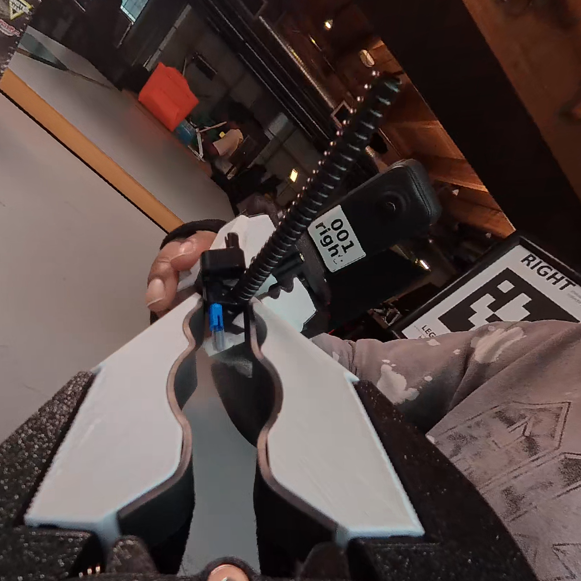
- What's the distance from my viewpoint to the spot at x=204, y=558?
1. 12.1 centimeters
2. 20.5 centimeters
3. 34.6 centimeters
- 2.
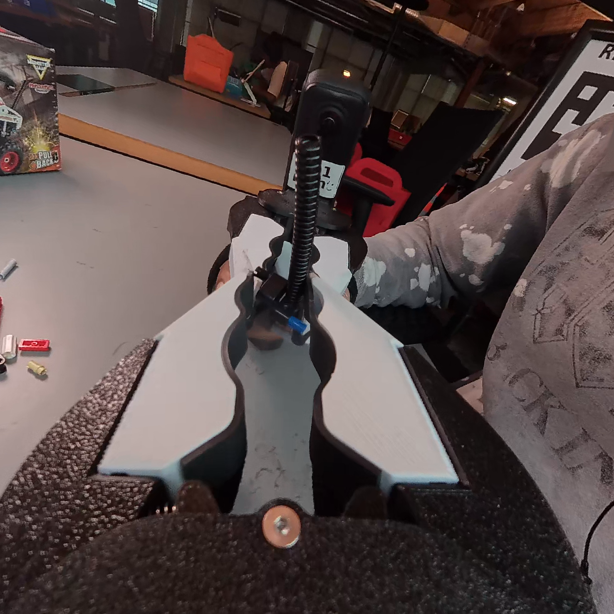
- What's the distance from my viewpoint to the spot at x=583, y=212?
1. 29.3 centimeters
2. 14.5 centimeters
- 1.
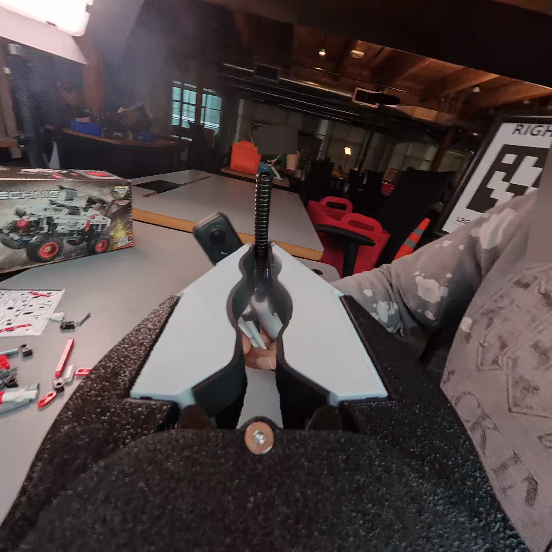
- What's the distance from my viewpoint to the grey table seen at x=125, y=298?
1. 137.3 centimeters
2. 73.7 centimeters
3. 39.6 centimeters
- 3.
